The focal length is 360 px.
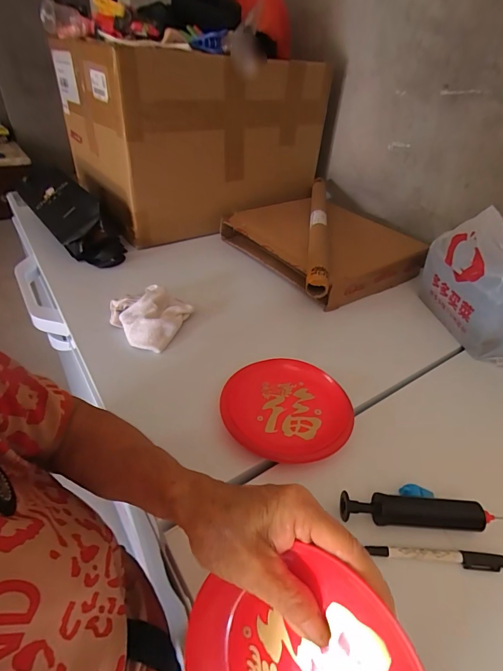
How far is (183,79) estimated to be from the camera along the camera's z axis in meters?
0.684

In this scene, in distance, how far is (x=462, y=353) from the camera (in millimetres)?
607

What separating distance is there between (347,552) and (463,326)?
0.511 meters

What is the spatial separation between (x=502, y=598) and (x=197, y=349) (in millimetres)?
501

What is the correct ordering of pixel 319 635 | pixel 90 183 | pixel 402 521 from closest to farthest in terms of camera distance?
1. pixel 319 635
2. pixel 402 521
3. pixel 90 183

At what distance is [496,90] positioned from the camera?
692mm

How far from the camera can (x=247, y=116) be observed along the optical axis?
808mm

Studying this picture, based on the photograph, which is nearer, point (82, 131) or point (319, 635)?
point (319, 635)

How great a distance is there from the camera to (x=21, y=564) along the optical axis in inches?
8.46

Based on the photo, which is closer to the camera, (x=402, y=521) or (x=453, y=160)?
(x=402, y=521)

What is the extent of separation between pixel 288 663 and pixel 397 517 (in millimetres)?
187

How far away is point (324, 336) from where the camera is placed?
638 millimetres

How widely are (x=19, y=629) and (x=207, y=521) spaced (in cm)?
12.6

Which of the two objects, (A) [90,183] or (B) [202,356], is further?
(A) [90,183]

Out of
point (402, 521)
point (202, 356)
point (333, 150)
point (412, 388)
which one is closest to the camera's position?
point (402, 521)

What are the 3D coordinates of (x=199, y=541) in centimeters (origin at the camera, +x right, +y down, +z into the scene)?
(-3.1, 12.3, 21.6)

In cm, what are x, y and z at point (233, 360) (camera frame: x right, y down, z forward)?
(-3.3, 4.6, 65.4)

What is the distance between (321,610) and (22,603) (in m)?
0.177

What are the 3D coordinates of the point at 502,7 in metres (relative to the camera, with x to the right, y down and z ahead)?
(0.439, -0.573, 0.629)

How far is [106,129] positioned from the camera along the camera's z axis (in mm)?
724

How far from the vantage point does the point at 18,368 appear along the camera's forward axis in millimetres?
291

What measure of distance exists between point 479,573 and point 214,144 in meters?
0.846

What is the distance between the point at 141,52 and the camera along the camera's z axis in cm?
62.9
